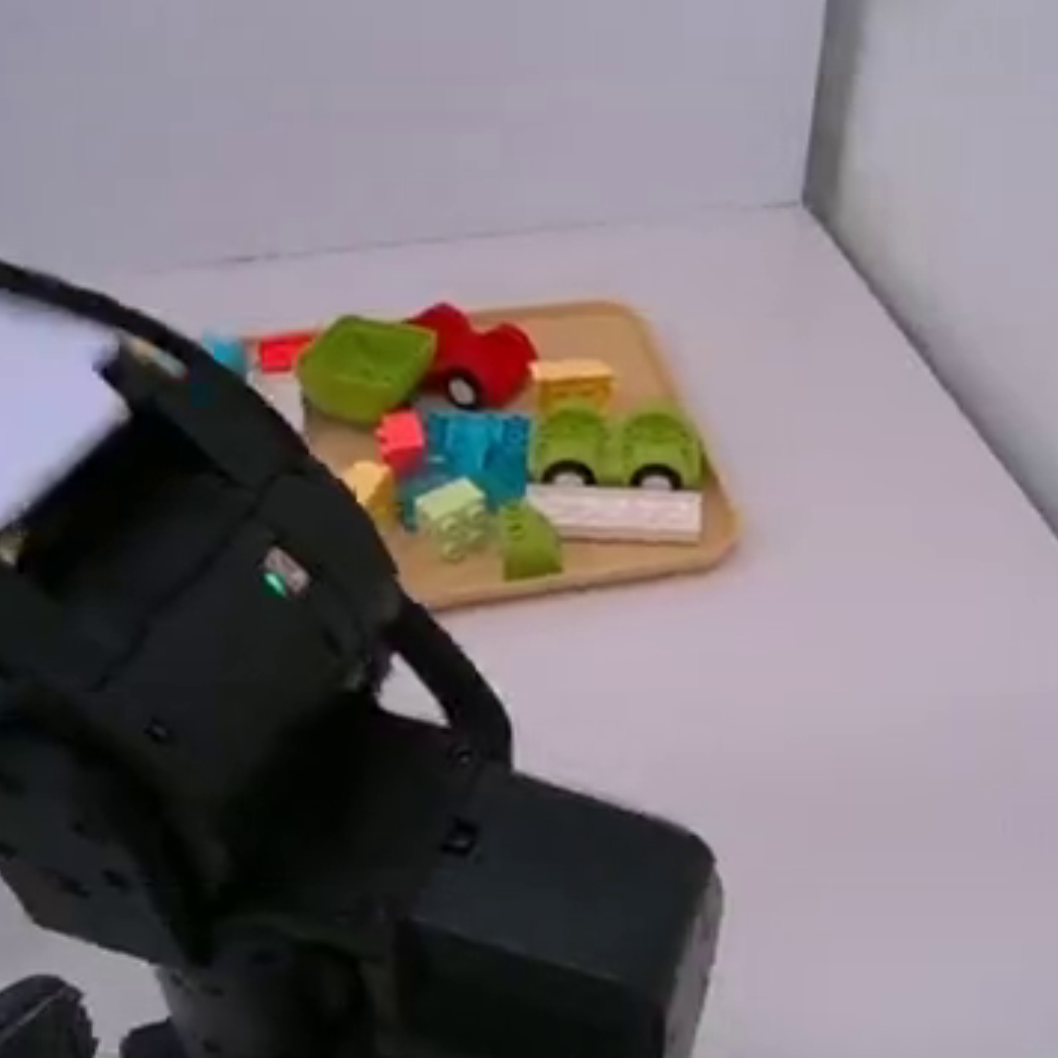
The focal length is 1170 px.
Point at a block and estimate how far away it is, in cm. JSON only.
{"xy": [592, 515], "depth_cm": 62.6}
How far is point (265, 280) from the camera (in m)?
0.822
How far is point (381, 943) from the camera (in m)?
0.205
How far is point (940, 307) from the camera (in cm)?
79.6
